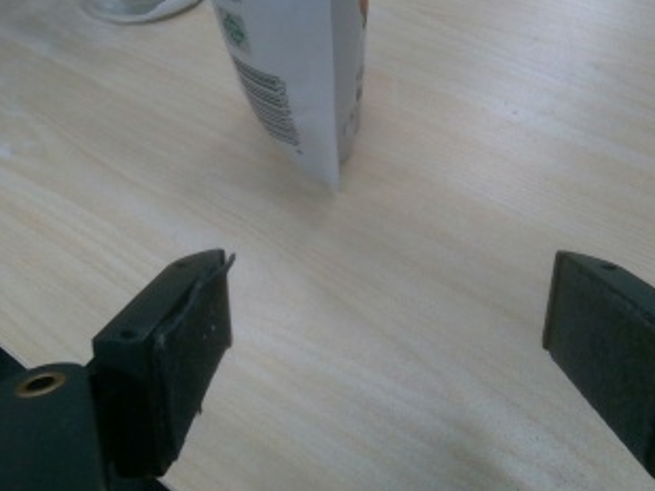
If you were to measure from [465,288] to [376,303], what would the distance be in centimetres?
3.0

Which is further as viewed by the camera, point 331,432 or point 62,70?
point 62,70

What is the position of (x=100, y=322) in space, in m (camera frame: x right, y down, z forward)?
(-0.073, 0.025, 0.150)

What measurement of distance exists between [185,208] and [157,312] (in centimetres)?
11.1

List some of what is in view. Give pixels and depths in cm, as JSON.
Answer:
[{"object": "pouch", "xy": [306, 64], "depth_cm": 13.9}]

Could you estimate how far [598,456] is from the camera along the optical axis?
0.117 m

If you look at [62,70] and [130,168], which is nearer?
[130,168]

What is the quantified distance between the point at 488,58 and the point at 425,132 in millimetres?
67

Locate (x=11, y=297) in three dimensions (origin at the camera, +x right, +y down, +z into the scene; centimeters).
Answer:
(-10.6, 1.8, 15.8)

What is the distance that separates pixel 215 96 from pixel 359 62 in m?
0.085

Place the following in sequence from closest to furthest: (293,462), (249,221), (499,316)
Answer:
(293,462), (499,316), (249,221)

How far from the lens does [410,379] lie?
13.3cm

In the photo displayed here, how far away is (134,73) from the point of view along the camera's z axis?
23.2 centimetres

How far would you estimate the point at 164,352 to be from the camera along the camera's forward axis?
0.220ft

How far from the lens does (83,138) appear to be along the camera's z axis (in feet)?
0.673

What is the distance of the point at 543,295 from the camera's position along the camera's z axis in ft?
0.477

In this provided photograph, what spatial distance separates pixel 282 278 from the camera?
15.6 centimetres

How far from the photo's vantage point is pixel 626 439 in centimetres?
7.2
